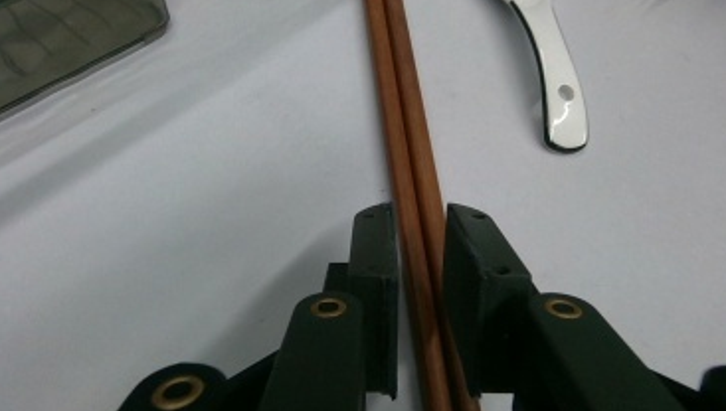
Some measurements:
what is distance of the spoon at <544, 66> to the camera
Answer:
15.6 centimeters.
Does the gap between the lens and the wooden chopsticks at <410, 155> exceed 30 centimeters? Return a boolean.
Answer:
False
Determine the distance from the wooden chopsticks at <410, 155> to the point at <76, 234>.
Answer:
9.8 centimeters.
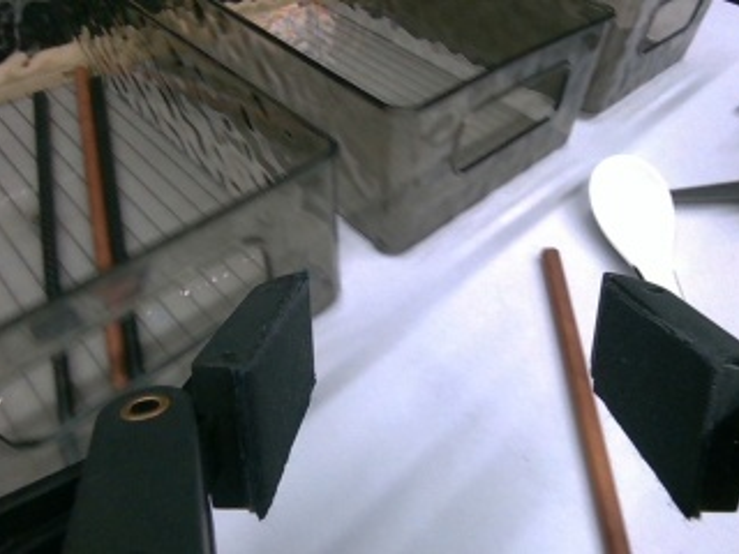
what is distance of the stick at <580, 391> to the camera
Answer:
18.7 centimeters.
Does the gap between the lens and the point at <465, 372> exceed 9.3 centimeters? Return a boolean.
Answer:
True
Determine the distance from the point at <433, 144> to the point at <174, 100>.
Answer:
13.6 centimeters.
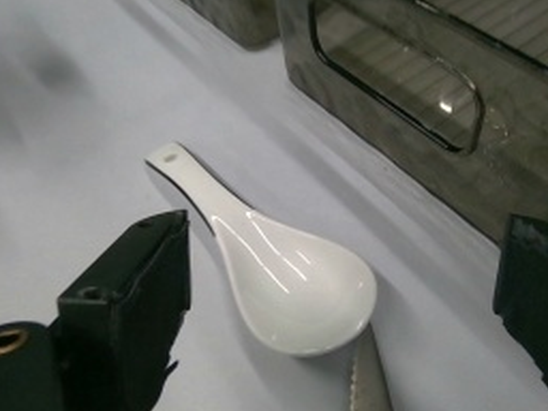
what is distance of the white spoon at <290, 275> to the camera
Answer:
16.4 centimeters.
Does the gap between the lens and the serrated metal knife blade at <373, 407> exceed 8 centimeters? Return a boolean.
Answer:
True
Determine the distance from the bins at <529, 67> to the point at <315, 311>.
Answer:
9.4 centimeters.
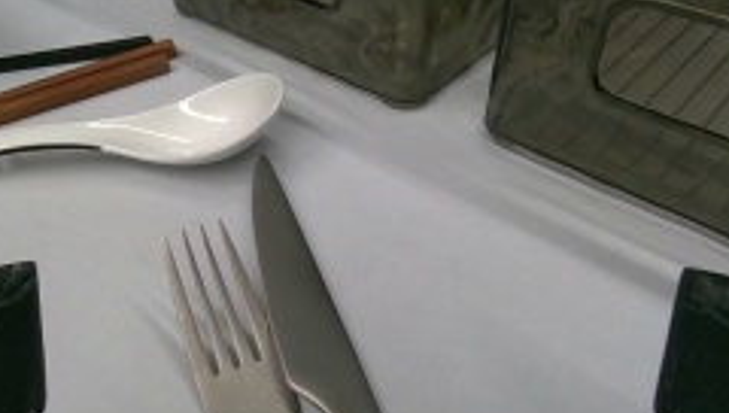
what is distance of the white spoon at <138, 132> to the camera
Answer:
23.0 centimeters.
Does the gap between the lens and the fork at <241, 365> exceed 8 centimeters? Return a boolean.
Answer:
True
Determine the distance from the white spoon at <138, 132> to the point at <22, 384>.
Answer:
16.8 centimeters.
